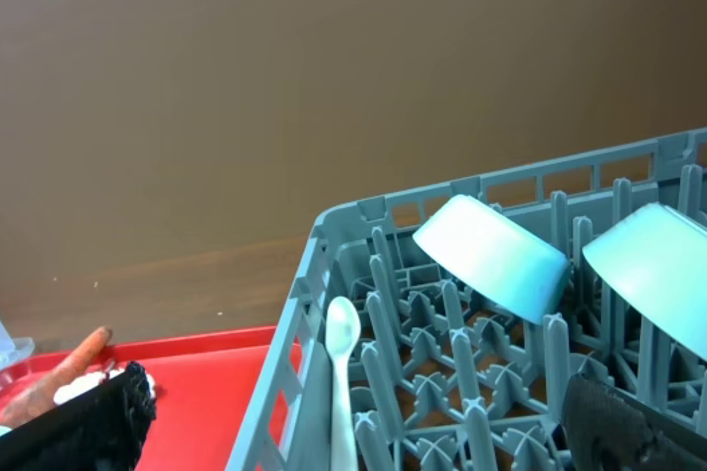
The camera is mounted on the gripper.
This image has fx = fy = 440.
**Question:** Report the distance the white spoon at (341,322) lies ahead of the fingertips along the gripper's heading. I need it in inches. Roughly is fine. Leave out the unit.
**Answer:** 8

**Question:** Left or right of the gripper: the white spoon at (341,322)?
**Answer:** left

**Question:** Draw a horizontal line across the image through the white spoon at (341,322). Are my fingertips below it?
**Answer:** yes

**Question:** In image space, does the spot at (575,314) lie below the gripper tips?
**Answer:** no

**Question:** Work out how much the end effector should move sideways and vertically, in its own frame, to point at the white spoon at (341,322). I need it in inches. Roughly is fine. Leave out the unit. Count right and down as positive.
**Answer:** -1, 5

